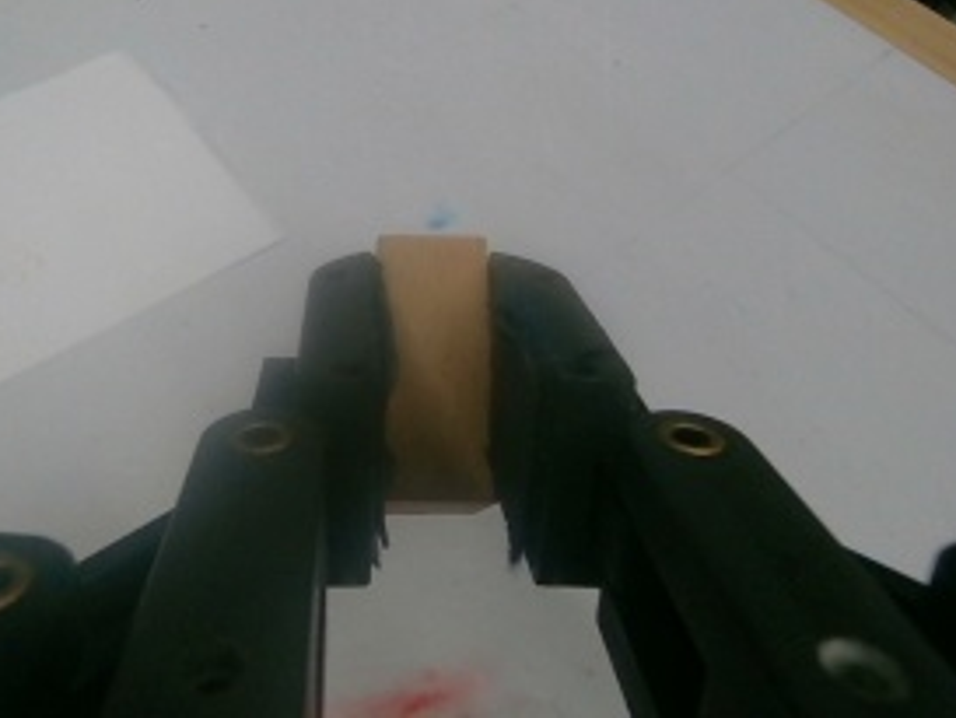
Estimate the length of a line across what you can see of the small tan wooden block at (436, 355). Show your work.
True size ≈ 3.7 cm
Opposite edges: (431, 237), (443, 514)
Apparent size = sqrt((443 - 431)^2 + (514 - 237)^2) = 277 px
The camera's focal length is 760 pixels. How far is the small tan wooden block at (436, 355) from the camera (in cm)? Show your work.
Distance from the camera = focal length * true size / apparent size = 760 * 3.7 / 277 = 10.2 cm
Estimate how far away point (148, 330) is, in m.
0.223
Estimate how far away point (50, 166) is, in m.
0.253
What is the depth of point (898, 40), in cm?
39.0
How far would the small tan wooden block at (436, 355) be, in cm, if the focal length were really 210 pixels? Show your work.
Distance from the camera = focal length * true size / apparent size = 210 * 3.7 / 277 = 2.8 cm
